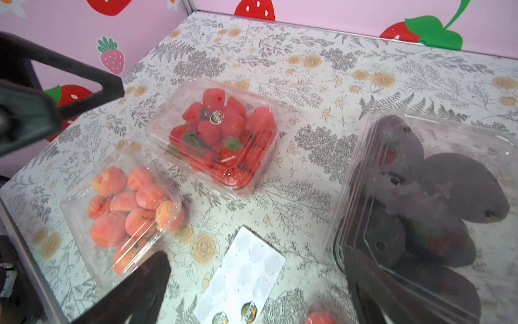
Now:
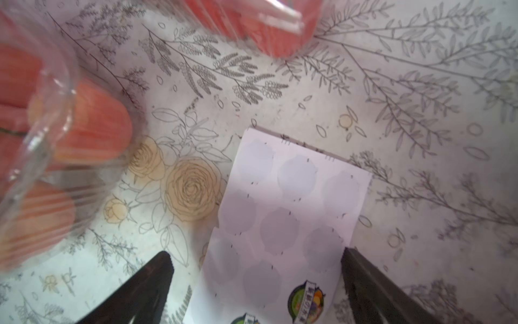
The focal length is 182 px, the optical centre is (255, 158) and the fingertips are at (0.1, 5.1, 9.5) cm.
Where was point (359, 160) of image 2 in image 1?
[269, 236]
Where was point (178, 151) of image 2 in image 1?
[200, 229]
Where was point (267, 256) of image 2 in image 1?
[237, 285]
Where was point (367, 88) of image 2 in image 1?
[273, 208]
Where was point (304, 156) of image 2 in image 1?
[249, 235]
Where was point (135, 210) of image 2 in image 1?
[177, 256]
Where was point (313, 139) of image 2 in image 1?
[253, 226]
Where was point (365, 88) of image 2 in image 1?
[273, 208]
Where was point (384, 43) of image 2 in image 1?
[279, 191]
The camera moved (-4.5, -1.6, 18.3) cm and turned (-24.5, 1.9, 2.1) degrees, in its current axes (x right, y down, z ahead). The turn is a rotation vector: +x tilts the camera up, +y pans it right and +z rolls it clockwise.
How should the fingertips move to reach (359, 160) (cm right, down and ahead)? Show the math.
In image 1: (269, 236)
Lens distortion: small
With the camera's turn undone = (269, 236) rotated by (24.5, -1.9, -2.1) degrees = (263, 153)
Disparity in x = 263 - 359 = -96 px
Pixels from centre = 263 - 255 = 8 px
Depth = (focal length * move right - pixels from centre * move ahead) / disparity = (182 * (-4.5) - 8 * 18.3) / (-96) = (-819 - 146.4) / (-96) = -965.4 / (-96) = 10.1 cm
Right of the camera = (x - centre x) * depth / focal length = (359 - 255) * 10.1 / 182 = 5.8 cm
Down from the camera = (y - centre y) * depth / focal length = (160 - 158) * 10.1 / 182 = 0.1 cm
Offset = (right, down, depth) - fingertips = (5.8, 0.1, 10.1) - (0.1, 5.1, 9.5) = (5.7, -5.0, 0.6) cm
Between the fingers? no
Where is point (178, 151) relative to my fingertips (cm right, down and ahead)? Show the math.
In image 1: (200, 229)
Lens distortion: small
With the camera's turn undone = (200, 229) rotated by (24.5, -1.9, -2.1) degrees = (198, 150)
Disparity in x = 198 - 178 = 20 px
Pixels from centre = 198 - 255 = -57 px
Depth = (focal length * move right - pixels from centre * move ahead) / disparity = (182 * (-4.5) - (-57) * 18.3) / 20 = (-819 - (-1043.1)) / 20 = 224.1 / 20 = 11.2 cm
Right of the camera = (x - centre x) * depth / focal length = (178 - 255) * 11.2 / 182 = -4.7 cm
Down from the camera = (y - centre y) * depth / focal length = (151 - 158) * 11.2 / 182 = -0.4 cm
Offset = (right, down, depth) - fingertips = (-4.7, -0.4, 11.2) - (0.1, 5.1, 9.5) = (-4.8, -5.5, 1.7) cm
Between the fingers? no
